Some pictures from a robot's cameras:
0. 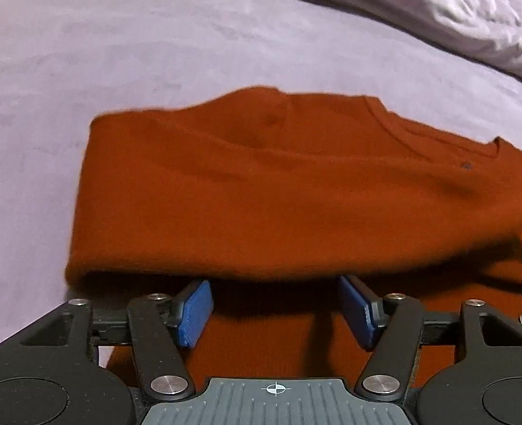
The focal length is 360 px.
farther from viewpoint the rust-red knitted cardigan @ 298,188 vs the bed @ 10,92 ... the bed
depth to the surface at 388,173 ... 20.6 cm
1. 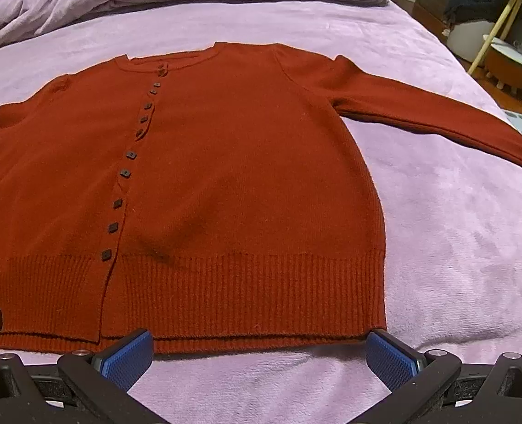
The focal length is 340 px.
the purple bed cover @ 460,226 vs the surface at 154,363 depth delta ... 5.8 cm
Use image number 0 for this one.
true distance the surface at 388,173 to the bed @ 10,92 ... 32.7 cm
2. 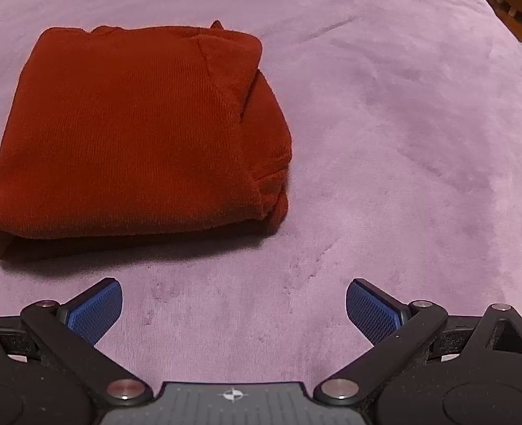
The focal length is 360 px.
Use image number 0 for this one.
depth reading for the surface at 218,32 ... 41.8 cm
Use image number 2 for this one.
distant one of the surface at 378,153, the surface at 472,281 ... the surface at 378,153
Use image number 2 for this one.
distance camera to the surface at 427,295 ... 22.4 cm
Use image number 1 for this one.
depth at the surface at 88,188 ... 31.1 cm
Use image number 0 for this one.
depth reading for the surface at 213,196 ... 18.0 cm
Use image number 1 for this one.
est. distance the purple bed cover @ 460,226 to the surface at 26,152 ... 49.8 cm
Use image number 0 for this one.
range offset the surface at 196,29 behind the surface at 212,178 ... 22.1 cm
